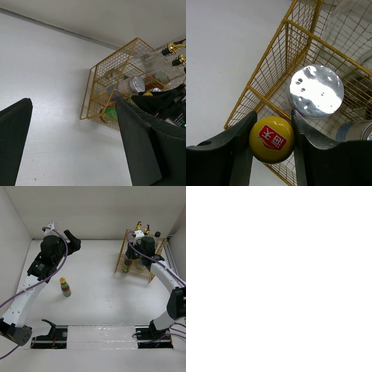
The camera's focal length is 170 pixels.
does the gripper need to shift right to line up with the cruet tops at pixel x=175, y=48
yes
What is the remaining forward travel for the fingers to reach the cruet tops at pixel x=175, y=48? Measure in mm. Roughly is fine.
270 millimetres
